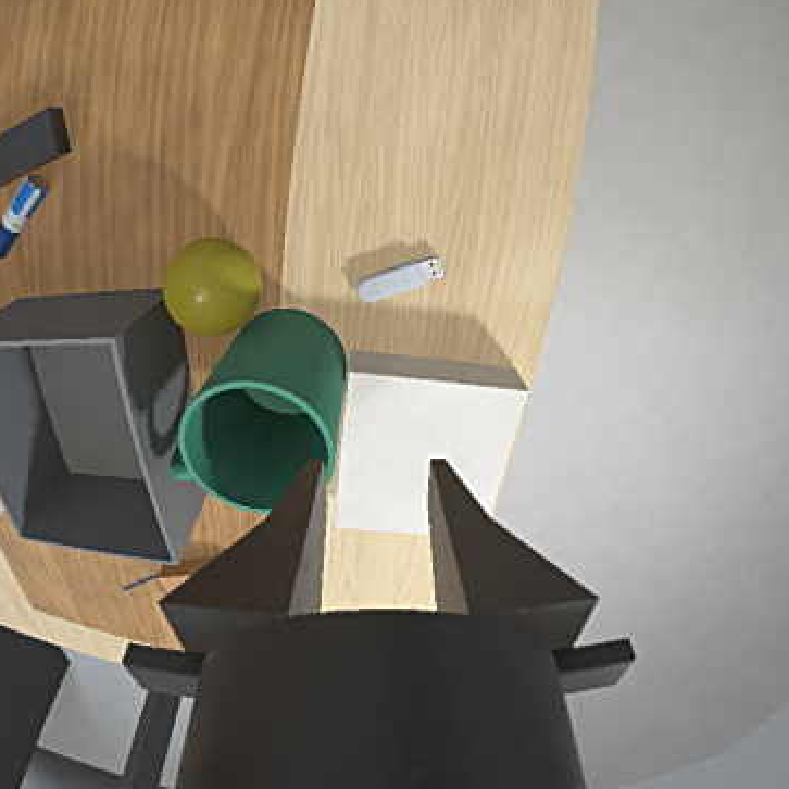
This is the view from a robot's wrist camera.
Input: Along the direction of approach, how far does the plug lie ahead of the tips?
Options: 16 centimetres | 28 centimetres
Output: 16 centimetres
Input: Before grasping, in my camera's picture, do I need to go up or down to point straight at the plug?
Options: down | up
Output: up
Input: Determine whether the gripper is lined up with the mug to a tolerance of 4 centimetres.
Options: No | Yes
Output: No
